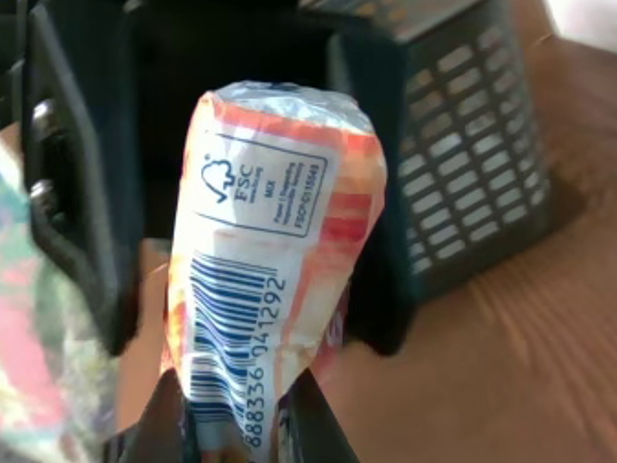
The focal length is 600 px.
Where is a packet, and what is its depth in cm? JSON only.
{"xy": [281, 198], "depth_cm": 7.2}
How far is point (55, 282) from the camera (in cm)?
105.9
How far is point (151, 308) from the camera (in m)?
0.951
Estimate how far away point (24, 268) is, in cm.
104.2
